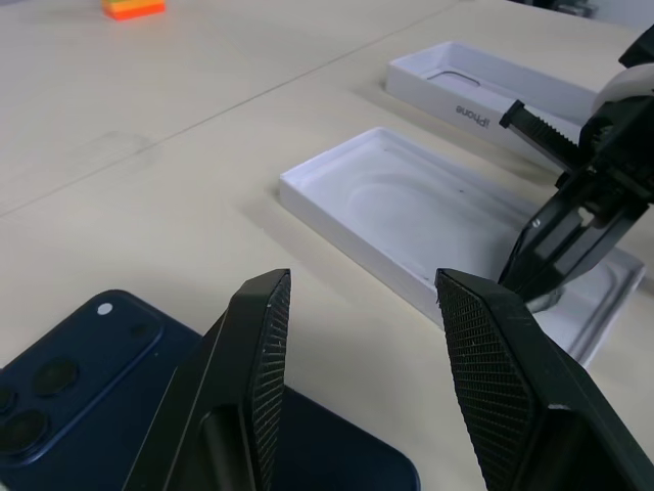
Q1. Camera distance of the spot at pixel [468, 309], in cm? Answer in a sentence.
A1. From the lens, the spot at pixel [468, 309] is about 8.4 cm away.

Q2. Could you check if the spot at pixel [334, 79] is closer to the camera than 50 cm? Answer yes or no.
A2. Yes.

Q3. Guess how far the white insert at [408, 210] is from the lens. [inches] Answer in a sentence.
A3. The camera is separated from the white insert at [408, 210] by 9.5 in.

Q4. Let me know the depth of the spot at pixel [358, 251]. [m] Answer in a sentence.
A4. The spot at pixel [358, 251] has a depth from the camera of 0.212 m.

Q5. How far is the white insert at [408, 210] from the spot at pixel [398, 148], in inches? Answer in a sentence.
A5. The actual distance between the white insert at [408, 210] and the spot at pixel [398, 148] is close to 2.6 in.

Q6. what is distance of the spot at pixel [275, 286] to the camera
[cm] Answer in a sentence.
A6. The estimated depth of the spot at pixel [275, 286] from the camera is 8.7 cm.

